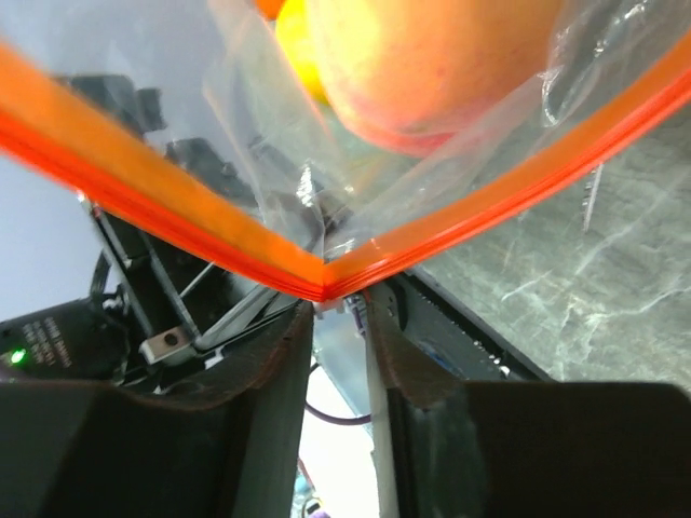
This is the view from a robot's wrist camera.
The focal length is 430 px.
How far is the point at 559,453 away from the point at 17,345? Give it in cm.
roughly 25.9 centimetres
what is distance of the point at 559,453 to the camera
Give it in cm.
Estimated at 3.0 centimetres.
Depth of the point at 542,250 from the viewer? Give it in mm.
I'd say 207 millimetres.
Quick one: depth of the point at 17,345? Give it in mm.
The camera is 211 millimetres from the point at 17,345.
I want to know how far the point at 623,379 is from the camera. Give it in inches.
7.7 inches, roughly.
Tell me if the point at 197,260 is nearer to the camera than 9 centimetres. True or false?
False
